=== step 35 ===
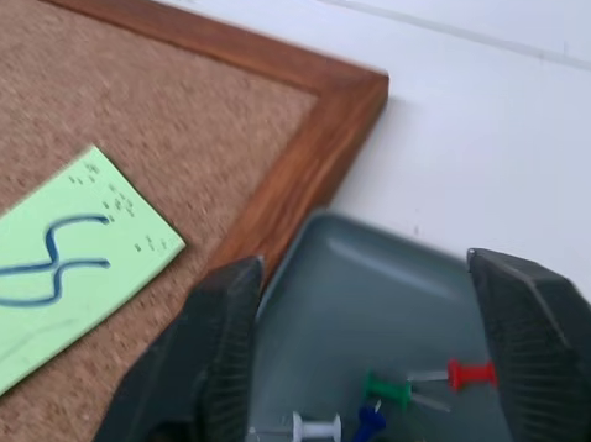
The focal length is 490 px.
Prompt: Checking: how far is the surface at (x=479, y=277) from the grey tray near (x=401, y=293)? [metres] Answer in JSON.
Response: {"value_m": 0.041}

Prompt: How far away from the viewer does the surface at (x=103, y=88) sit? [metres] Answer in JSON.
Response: {"value_m": 0.181}

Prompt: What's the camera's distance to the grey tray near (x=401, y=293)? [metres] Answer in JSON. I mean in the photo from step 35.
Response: {"value_m": 0.141}

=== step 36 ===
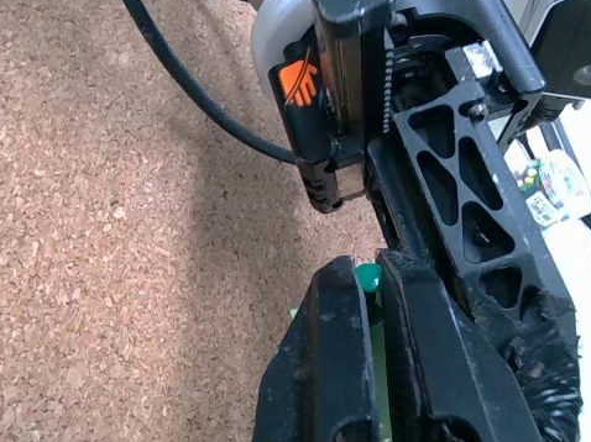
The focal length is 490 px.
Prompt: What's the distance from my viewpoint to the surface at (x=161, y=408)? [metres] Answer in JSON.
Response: {"value_m": 0.149}

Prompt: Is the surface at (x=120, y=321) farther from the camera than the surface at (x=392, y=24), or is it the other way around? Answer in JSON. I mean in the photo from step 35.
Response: {"value": "surface at (x=392, y=24)"}

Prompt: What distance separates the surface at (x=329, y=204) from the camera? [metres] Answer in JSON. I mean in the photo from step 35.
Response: {"value_m": 0.158}

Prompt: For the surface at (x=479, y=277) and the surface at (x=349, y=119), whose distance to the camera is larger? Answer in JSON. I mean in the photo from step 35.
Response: {"value": "surface at (x=349, y=119)"}

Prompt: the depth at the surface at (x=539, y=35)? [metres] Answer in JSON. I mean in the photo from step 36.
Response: {"value_m": 0.114}

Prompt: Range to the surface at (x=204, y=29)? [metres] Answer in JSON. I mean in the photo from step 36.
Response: {"value_m": 0.225}

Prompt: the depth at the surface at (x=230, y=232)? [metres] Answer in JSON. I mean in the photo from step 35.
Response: {"value_m": 0.146}

